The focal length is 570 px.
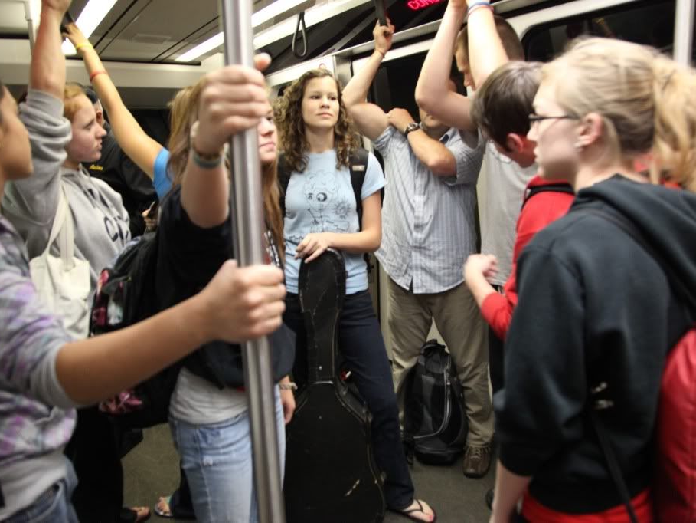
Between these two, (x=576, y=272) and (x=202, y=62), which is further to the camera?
(x=202, y=62)

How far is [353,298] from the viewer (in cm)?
244

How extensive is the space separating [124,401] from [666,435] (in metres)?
1.15

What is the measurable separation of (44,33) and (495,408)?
1353 mm

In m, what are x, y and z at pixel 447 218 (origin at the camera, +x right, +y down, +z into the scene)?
(0.48, -0.21, 2.76)

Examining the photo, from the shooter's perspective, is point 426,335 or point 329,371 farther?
point 426,335

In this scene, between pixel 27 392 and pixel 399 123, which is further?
pixel 399 123

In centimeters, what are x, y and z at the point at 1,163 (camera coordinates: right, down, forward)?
(-61, -17, 99)

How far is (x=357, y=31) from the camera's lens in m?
3.52

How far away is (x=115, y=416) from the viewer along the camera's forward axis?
1432 mm

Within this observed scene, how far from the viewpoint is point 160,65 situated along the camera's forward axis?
17.4ft

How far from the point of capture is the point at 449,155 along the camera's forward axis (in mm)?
2535

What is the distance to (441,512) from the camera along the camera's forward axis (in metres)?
2.59

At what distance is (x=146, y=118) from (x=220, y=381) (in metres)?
5.70

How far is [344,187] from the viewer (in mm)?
2490

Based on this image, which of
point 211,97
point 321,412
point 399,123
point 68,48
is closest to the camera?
point 211,97

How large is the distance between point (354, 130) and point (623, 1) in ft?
4.06

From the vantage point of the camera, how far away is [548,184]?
4.22 ft

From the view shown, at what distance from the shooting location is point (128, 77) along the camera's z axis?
202 inches

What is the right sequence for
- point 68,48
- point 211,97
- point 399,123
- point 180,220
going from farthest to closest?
point 68,48 > point 399,123 > point 180,220 > point 211,97

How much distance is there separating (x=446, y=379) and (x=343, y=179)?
47.6 inches

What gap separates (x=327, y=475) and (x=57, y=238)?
134 cm

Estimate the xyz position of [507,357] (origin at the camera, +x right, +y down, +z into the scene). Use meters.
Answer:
(0.27, 0.16, 0.96)
